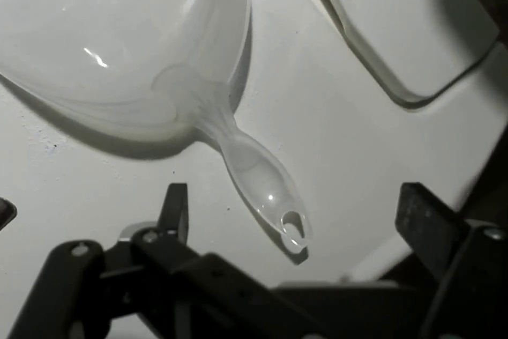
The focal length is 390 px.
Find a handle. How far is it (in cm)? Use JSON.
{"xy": [262, 179], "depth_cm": 29.5}
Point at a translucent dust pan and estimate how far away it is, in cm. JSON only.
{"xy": [112, 29], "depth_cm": 21.9}
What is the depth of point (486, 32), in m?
0.306
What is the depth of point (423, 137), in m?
0.293
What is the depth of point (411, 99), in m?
0.298
